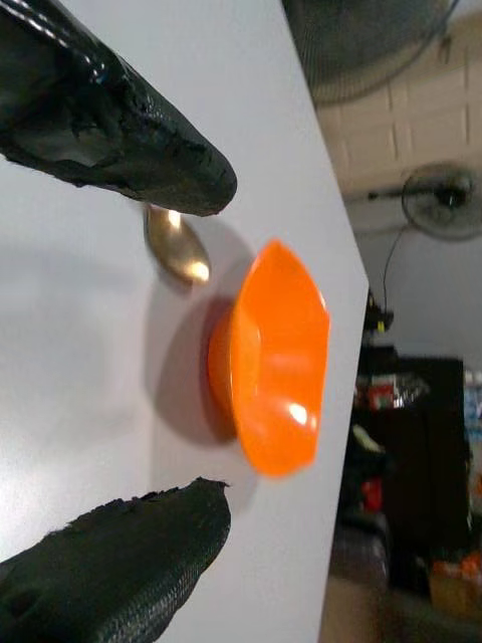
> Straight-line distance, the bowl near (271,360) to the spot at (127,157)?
Around 34.7 cm.
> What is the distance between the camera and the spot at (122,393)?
Around 25.7 cm.
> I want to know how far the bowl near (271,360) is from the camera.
Around 40.6 cm.
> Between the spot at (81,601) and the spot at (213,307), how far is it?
Around 28.3 cm.
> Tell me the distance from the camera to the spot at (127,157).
Around 6.9 cm.
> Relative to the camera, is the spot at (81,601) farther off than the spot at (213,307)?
No.
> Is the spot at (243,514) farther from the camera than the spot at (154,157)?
Yes.
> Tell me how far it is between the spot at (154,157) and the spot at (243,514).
Around 36.4 cm.
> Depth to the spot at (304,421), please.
Around 39.0 cm.
